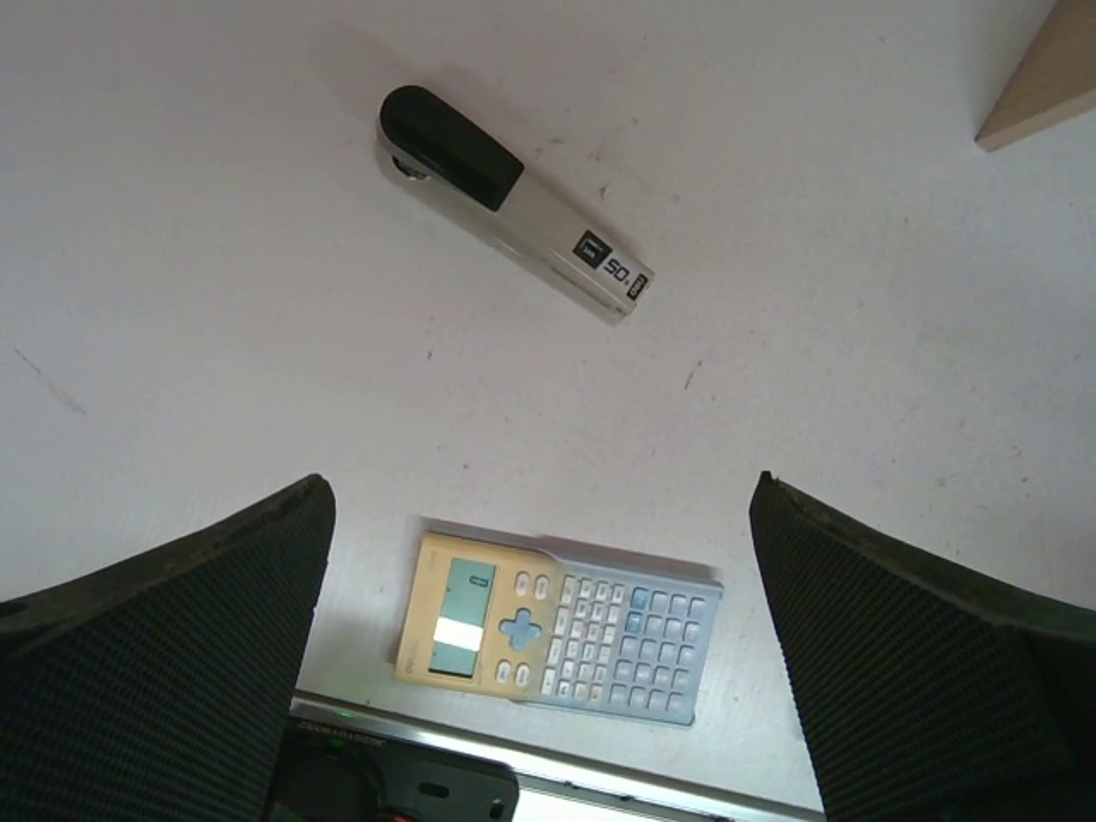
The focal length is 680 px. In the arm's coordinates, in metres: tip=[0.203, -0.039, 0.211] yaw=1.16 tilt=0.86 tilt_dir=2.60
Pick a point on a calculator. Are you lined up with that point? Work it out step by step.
Calculator: at (516, 624)
Going straight down, the gripper lands at: (485, 434)
Gap right in the image ≈ 0.014 m
Gap up in the image ≈ -0.095 m
Image right, in the arm's axes = (cos(yaw), sin(yaw)) = (cos(1.16), sin(1.16)) = (0.399, 0.917)
Image up, in the arm's axes = (-sin(yaw), cos(yaw)) = (-0.917, 0.399)
Move = gap right * image right + gap up * image up = 0.014 * (0.399, 0.917) + (-0.095) * (-0.917, 0.399) = (0.093, -0.025) m
New position = tip + move = (0.203, -0.039) + (0.093, -0.025) = (0.296, -0.064) m
Length of the move = sqrt(0.093^2 + (-0.025)^2) = 0.096 m
Lined up (within 0.02 m)? 0.096 >= 0.02, so no
